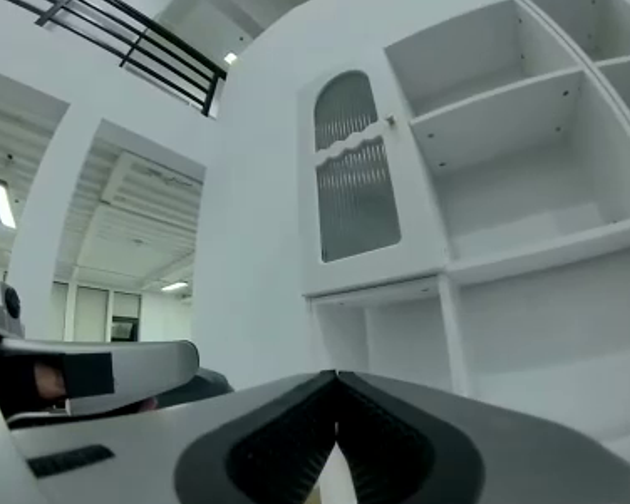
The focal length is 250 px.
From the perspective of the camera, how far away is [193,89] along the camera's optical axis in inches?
83.83

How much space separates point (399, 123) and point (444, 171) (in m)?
0.237

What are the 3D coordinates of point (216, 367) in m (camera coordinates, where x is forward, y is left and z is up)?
(1.165, 0.493, -0.572)

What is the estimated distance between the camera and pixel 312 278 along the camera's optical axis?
1.727 feet

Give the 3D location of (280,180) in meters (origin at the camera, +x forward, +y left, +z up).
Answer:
(1.114, 0.156, 0.323)

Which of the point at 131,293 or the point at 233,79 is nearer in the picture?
the point at 233,79

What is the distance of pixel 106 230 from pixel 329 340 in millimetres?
3754

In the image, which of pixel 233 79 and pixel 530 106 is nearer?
pixel 530 106

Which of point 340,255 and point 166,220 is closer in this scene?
point 340,255

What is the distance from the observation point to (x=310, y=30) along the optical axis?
52.51 inches

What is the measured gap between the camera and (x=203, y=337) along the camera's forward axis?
4.274 feet

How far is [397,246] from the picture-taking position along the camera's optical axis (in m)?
0.425

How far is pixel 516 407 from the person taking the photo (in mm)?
418

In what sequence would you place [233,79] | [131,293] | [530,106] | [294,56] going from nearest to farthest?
1. [530,106]
2. [294,56]
3. [233,79]
4. [131,293]

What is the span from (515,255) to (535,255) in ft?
0.146

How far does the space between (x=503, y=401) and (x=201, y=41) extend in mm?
4640

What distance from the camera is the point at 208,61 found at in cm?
219.1

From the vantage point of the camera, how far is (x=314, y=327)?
1.703 ft

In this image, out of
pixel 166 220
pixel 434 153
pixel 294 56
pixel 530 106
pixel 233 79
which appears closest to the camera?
pixel 530 106

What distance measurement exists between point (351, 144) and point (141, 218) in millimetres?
3129

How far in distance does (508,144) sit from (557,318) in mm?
431

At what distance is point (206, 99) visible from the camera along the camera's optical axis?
2134 mm

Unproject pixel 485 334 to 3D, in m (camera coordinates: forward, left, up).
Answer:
(0.504, -0.396, -0.195)
